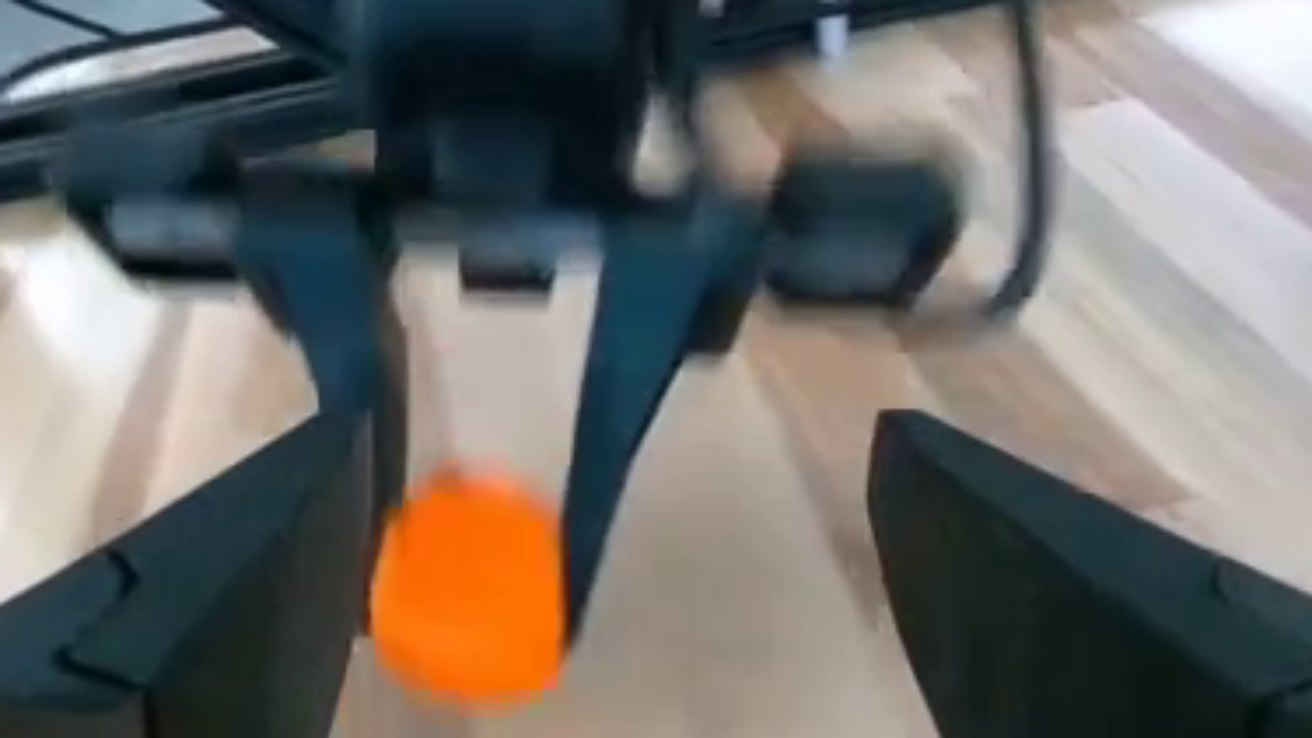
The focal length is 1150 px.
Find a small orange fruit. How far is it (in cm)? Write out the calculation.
Pixel: (463, 589)
Endpoints: (467, 470), (467, 704)
Apparent span = 704 - 470 = 234 px
Physical span ≈ 3.9 cm
Distance from the camera = focal length * physical span / apparent span = 1150 * 3.9 / 234 = 19.2 cm
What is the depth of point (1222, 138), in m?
0.382
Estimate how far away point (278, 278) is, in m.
0.218
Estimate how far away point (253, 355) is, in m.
0.371
